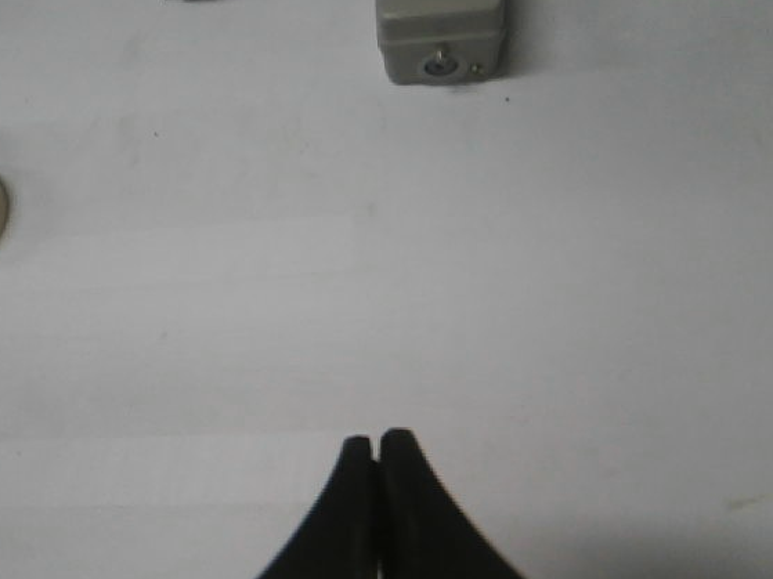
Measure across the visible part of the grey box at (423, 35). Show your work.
True span ≈ 6.0 cm
Edges: (378, 35), (506, 35)
Span in pixels = 506 − 378 = 128 px
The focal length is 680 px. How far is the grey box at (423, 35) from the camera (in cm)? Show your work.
Depth = focal length × true span ÷ span in pixels = 680 × 6.0 ÷ 128 = 31.9 cm
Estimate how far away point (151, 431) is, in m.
0.315
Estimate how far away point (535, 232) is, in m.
0.326
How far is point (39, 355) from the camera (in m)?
0.332
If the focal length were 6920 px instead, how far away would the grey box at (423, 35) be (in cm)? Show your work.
Depth = focal length × true span ÷ span in pixels = 6920 × 6.0 ÷ 128 = 324.4 cm
